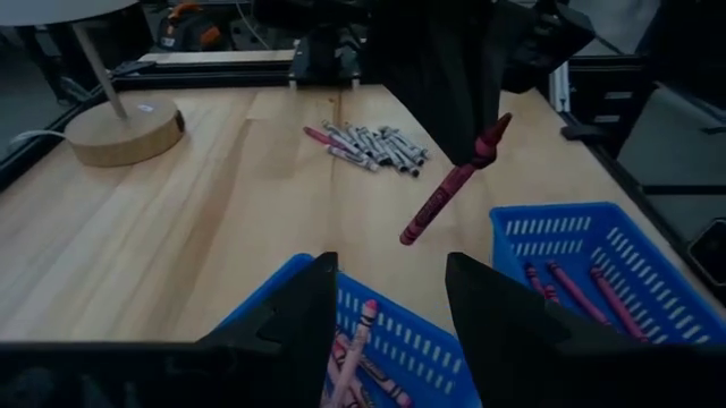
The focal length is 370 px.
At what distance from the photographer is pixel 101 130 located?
0.468 metres

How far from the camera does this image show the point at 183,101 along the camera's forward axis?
60.1 centimetres

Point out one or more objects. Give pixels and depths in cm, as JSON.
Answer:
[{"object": "maroon crayon", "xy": [447, 189], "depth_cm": 17.1}]

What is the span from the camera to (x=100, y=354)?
3.4cm

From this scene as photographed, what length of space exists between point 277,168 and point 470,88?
0.331m

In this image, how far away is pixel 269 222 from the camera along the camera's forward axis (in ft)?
1.255

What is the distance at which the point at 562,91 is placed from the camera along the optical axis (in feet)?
1.828

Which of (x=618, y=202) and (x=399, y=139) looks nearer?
(x=618, y=202)

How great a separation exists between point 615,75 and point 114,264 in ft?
2.521

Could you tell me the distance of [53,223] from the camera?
0.387 m

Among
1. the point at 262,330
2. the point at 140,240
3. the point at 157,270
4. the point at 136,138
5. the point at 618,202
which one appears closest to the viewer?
the point at 262,330

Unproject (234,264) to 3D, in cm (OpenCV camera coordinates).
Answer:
(-12.2, 5.3, 34.1)

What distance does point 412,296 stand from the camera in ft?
1.022

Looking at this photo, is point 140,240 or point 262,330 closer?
point 262,330

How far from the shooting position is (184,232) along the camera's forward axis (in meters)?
0.373

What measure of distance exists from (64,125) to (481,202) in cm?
57.6

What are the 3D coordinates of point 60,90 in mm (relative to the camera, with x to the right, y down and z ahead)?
(-2115, -815, 2524)

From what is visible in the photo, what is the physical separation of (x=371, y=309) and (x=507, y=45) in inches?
6.59
